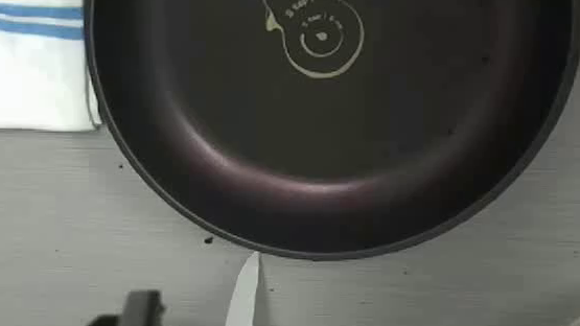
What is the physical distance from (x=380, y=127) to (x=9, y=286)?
36.1 centimetres

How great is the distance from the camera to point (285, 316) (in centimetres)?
65.4

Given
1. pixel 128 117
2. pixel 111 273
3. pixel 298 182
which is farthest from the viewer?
pixel 111 273

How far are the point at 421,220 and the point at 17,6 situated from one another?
1.074ft

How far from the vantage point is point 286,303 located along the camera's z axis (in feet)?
2.128

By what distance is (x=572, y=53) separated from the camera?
48.8 cm

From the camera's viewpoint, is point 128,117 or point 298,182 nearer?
point 128,117

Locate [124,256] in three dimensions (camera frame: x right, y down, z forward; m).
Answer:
(-0.142, 0.080, 0.645)

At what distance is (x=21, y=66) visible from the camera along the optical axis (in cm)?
56.6

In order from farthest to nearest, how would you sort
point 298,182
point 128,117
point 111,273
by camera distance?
point 111,273
point 298,182
point 128,117

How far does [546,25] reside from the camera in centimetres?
50.6

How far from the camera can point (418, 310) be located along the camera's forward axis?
63.9 centimetres

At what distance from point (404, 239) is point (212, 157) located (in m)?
0.156

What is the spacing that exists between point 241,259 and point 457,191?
0.620ft

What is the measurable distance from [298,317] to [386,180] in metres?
0.153

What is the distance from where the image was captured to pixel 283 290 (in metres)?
0.644

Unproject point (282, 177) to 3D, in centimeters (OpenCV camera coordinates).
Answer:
(-0.6, 1.1, 59.0)

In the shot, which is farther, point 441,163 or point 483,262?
point 483,262

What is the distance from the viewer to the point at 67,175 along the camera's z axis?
0.617 metres

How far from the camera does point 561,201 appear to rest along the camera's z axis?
588 mm

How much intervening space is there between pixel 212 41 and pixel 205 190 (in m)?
0.108

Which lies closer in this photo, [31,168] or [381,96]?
[381,96]

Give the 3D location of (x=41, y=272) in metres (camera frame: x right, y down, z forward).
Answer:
(-0.221, 0.097, 0.660)
